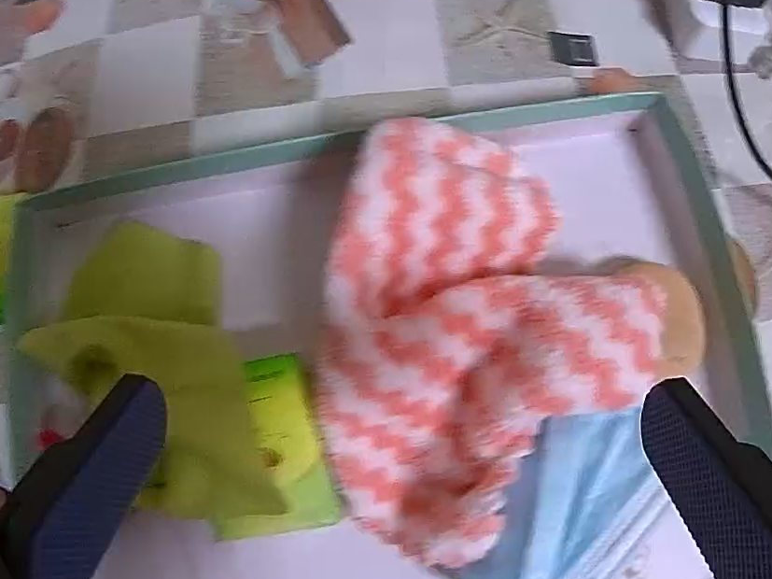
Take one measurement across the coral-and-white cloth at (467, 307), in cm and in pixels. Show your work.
Real span ≈ 11.8 cm
Endpoints: (330, 457), (557, 210)
Apparent span = √((557 − 330)² + (457 − 210)²) = 335 px
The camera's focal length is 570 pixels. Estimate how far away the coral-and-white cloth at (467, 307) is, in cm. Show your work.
Depth = focal length × real span ÷ apparent span = 570 × 11.8 ÷ 335 = 20.1 cm
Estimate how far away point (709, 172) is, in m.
0.248
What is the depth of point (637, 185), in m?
0.242
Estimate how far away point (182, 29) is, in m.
0.284
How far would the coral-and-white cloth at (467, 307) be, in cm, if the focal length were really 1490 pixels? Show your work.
Depth = focal length × real span ÷ apparent span = 1490 × 11.8 ÷ 335 = 52.5 cm
